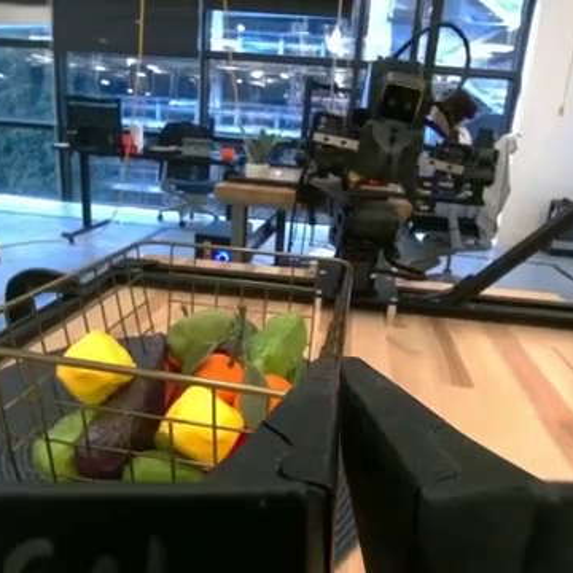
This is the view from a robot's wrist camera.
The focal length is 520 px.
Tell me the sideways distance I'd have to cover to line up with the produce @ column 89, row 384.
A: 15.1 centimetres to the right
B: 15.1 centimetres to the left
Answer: B: 15.1 centimetres to the left
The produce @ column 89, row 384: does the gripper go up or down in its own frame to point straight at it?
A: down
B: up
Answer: A: down
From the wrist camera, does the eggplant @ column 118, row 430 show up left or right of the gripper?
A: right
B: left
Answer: B: left
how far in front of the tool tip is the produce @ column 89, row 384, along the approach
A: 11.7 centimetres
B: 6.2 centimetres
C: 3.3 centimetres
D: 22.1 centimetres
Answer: D: 22.1 centimetres
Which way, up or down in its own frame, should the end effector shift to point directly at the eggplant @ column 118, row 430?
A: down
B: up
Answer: A: down
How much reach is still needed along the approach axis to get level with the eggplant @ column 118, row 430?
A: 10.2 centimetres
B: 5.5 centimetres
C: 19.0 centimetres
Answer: C: 19.0 centimetres
